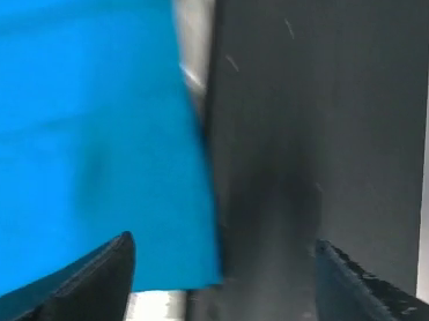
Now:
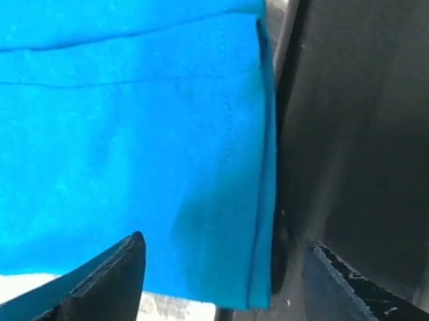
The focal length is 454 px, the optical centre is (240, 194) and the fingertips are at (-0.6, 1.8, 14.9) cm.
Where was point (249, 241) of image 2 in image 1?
[201, 235]
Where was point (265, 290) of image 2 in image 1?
[215, 270]
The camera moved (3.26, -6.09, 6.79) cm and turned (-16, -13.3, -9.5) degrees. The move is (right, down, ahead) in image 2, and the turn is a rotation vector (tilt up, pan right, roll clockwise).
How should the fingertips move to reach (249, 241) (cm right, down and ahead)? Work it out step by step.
In image 1: (201, 235)
Lens distortion: small
Corrected for the turn = (201, 235) rotated by (16, 13.3, 9.5) degrees = (312, 109)
Disparity in y = 109 − 241 = -132 px
Pixels from centre = 109 − 194 = -85 px
Depth = (focal length × move down − pixels from centre × move ahead) / disparity = (454 × (-6.09) − (-85) × 6.79) / (-132) = (-2764.86 − (-577.15)) / (-132) = -2187.71 / (-132) = 16.6 cm
Right of the camera = (x − centre x) × depth / focal length = (249 − 240) × 16.6 / 454 = 0.3 cm
Down from the camera = (y − centre y) × depth / focal length = (241 − 194) × 16.6 / 454 = 1.7 cm
From the fingertips = (right, down, depth) − fingertips = (0.3, 1.7, 16.6) − (-0.6, 1.8, 14.9) = (0.9, -0.1, 1.7) cm
Would closing now pinch that exact spot? maybe
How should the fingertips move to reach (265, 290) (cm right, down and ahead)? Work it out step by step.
In image 1: (215, 270)
Lens distortion: small
Corrected for the turn = (215, 270) rotated by (16, 13.3, 9.5) degrees = (320, 146)
Disparity in y = 146 − 290 = -144 px
Pixels from centre = 146 − 194 = -48 px
Depth = (focal length × move down − pixels from centre × move ahead) / disparity = (454 × (-6.09) − (-48) × 6.79) / (-144) = (-2764.86 − (-325.92)) / (-144) = -2438.94 / (-144) = 16.9 cm
Right of the camera = (x − centre x) × depth / focal length = (265 − 240) × 16.9 / 454 = 0.9 cm
Down from the camera = (y − centre y) × depth / focal length = (290 − 194) × 16.9 / 454 = 3.6 cm
From the fingertips = (right, down, depth) − fingertips = (0.9, 3.6, 16.9) − (-0.6, 1.8, 14.9) = (1.5, 1.8, 2.0) cm
Would closing now pinch that exact spot? no
